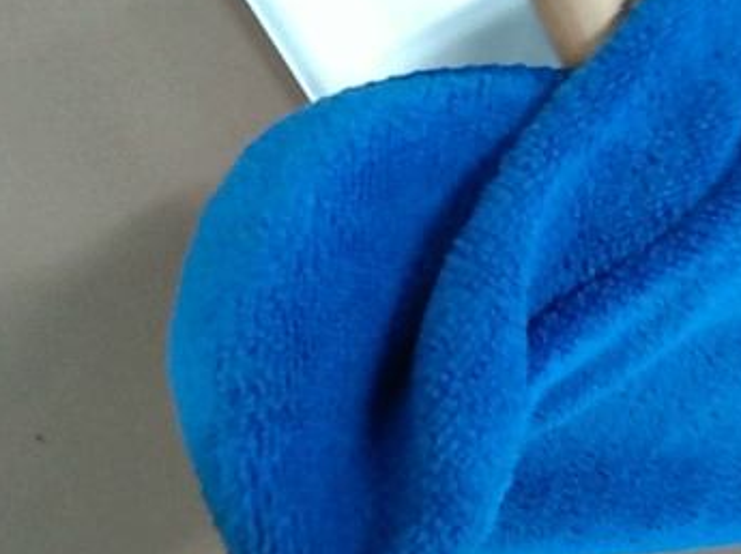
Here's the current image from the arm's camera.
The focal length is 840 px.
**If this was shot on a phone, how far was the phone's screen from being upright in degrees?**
72 degrees

